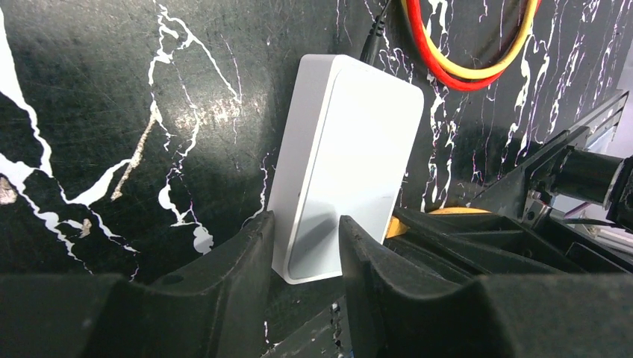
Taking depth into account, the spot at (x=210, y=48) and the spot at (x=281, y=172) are 0.057 meters apart.
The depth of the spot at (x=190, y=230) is 0.134 meters.
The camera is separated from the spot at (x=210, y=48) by 0.116 meters.
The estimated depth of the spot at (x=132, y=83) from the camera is 0.105 meters.
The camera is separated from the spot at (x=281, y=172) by 0.144 meters.
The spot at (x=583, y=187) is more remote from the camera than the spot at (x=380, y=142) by 0.236 meters.
